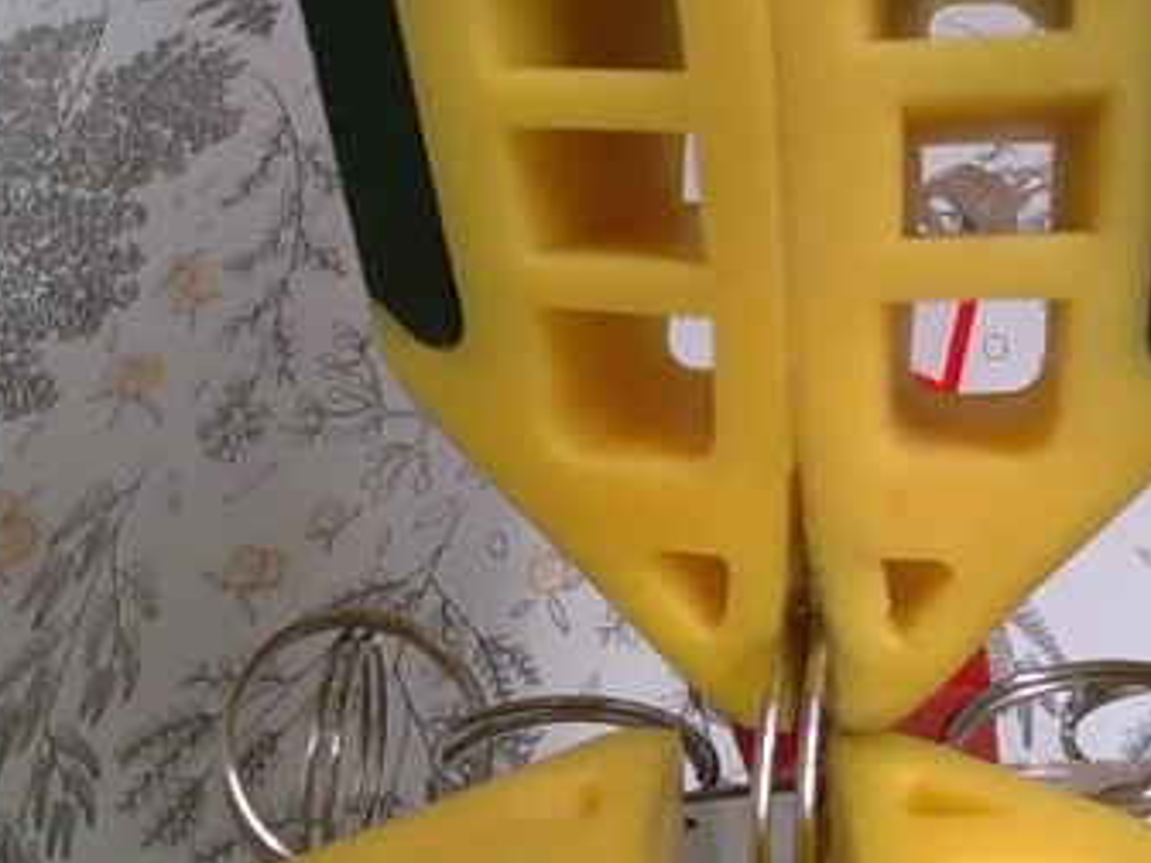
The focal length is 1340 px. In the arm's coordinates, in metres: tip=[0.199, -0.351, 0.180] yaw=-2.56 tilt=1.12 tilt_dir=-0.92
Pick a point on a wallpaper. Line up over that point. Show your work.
Wallpaper: at (11, 409)
Spot straight below the gripper: (753, 788)
Offset right in the picture ≈ -0.208 m
Offset up in the picture ≈ 0.153 m
Picture right, in the arm's axes = (cos(yaw), sin(yaw)) = (cos(-2.56), sin(-2.56)) = (-0.836, -0.549)
Picture up, in the arm's axes = (-sin(yaw), cos(yaw)) = (0.549, -0.836)
Move = offset right × picture right + offset up × picture up = -0.208 × (-0.836, -0.549) + 0.153 × (0.549, -0.836) = (0.258, -0.014) m
Goal = tip + move = (0.199, -0.351) + (0.258, -0.014) = (0.457, -0.365) m
Length of the move = √(0.258² + (-0.014)²) = 0.258 m
Lined up already (within 0.02 m)? 0.258 ≥ 0.02, so no
